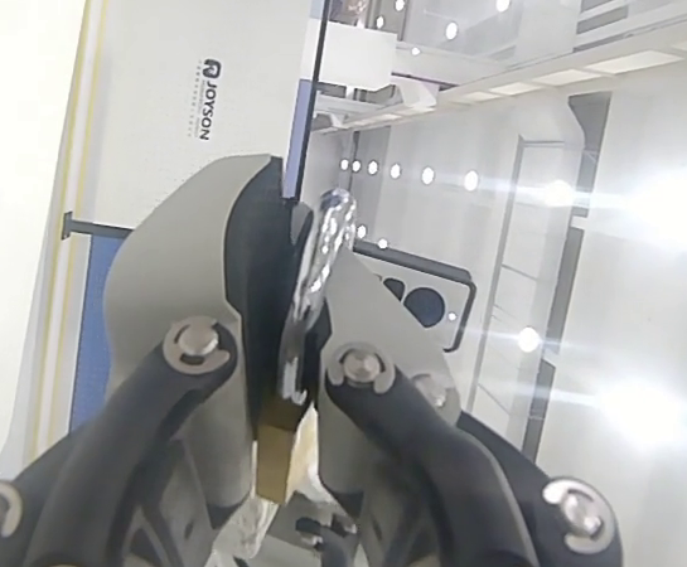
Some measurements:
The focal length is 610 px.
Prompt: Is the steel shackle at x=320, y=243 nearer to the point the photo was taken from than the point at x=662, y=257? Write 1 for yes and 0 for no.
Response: 1

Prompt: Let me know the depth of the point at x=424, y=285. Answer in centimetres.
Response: 27.2 cm.

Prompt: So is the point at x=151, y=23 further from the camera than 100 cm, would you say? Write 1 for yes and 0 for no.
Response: 1

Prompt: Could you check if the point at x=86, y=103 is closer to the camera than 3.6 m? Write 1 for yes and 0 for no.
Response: 1

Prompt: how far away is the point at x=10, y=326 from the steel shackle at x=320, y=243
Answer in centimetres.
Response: 52.7 cm.

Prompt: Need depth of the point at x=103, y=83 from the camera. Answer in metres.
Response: 2.807 m.

